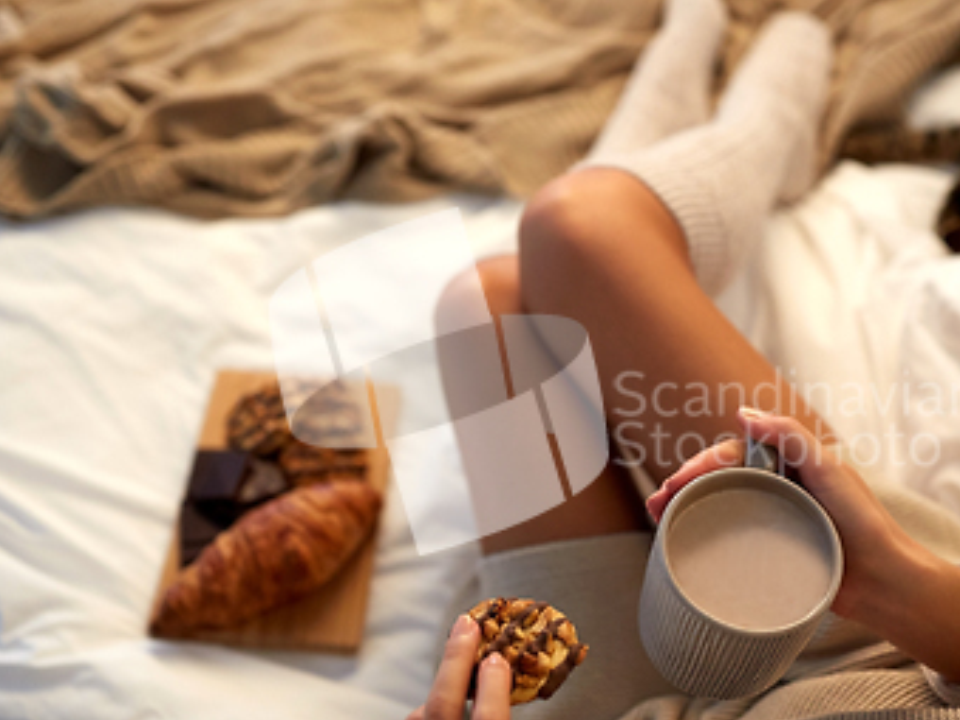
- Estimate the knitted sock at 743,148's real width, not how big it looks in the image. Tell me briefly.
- Around 11.1 centimetres, I'd say.
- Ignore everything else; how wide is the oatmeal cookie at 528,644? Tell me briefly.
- Somewhere near 6.5 centimetres.
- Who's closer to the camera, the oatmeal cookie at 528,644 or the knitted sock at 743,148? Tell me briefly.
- The oatmeal cookie is in front.
